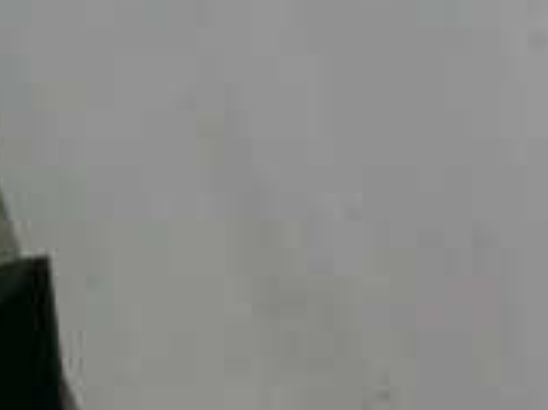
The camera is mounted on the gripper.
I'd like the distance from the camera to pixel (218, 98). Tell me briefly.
The depth of pixel (218, 98) is 27.4 centimeters.

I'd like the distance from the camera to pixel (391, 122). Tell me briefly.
The depth of pixel (391, 122) is 27.1 centimeters.

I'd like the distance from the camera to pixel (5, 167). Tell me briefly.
The depth of pixel (5, 167) is 27.1 centimeters.

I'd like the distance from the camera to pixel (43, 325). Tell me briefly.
The depth of pixel (43, 325) is 9.3 centimeters.

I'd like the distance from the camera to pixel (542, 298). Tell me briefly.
The depth of pixel (542, 298) is 25.9 centimeters.

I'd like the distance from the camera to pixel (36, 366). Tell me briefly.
The depth of pixel (36, 366) is 9.0 centimeters.

